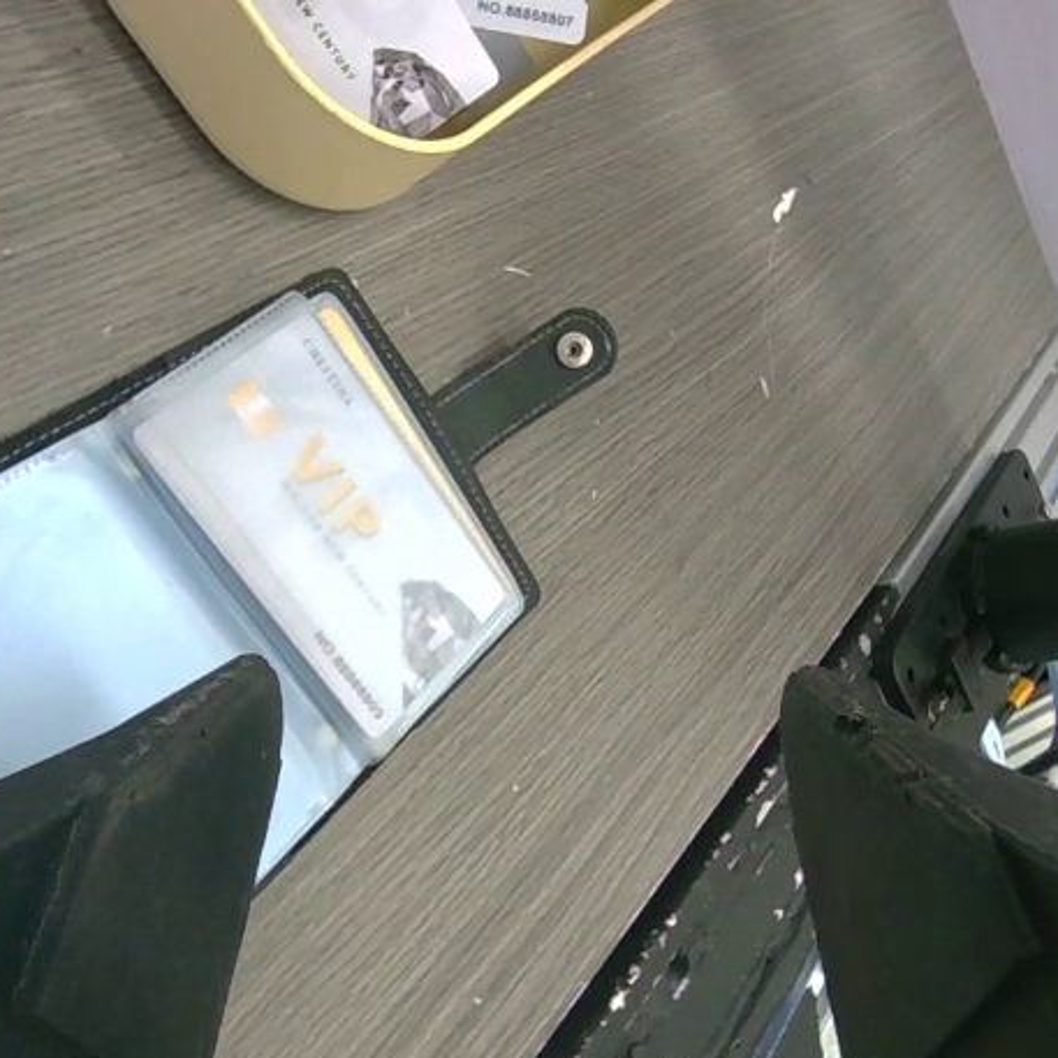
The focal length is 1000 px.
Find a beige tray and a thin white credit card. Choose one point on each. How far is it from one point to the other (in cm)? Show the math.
Beige tray: at (288, 137), depth: about 21.7 cm
Thin white credit card: at (288, 452), depth: about 22.2 cm
Gap in the image plane: about 6.8 cm
Depth gap = 22.2 - 21.7 = 0.5 cm
Total distance = sqrt(gap in the image plane^2 + depth gap^2) = sqrt(6.8^2 + 0.5^2) = 6.8 cm
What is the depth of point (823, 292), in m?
0.423
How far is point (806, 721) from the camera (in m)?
0.133
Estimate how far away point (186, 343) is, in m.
0.220
